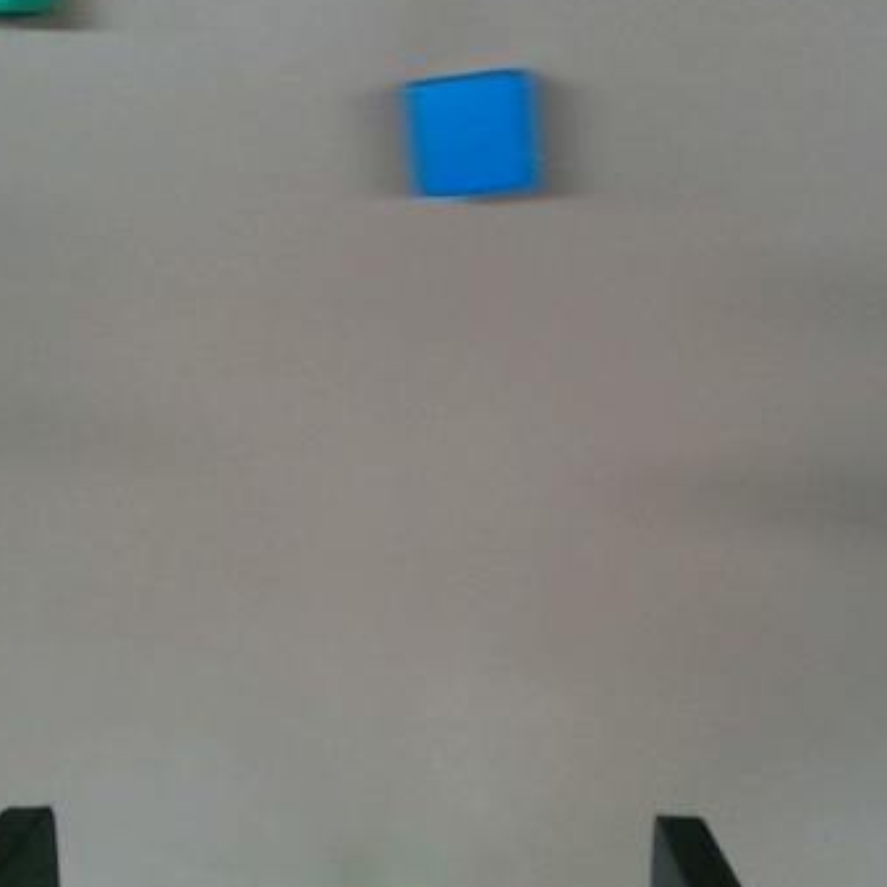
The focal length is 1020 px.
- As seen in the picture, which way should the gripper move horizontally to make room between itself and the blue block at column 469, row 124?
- Left
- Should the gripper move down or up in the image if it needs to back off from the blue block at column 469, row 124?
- Down
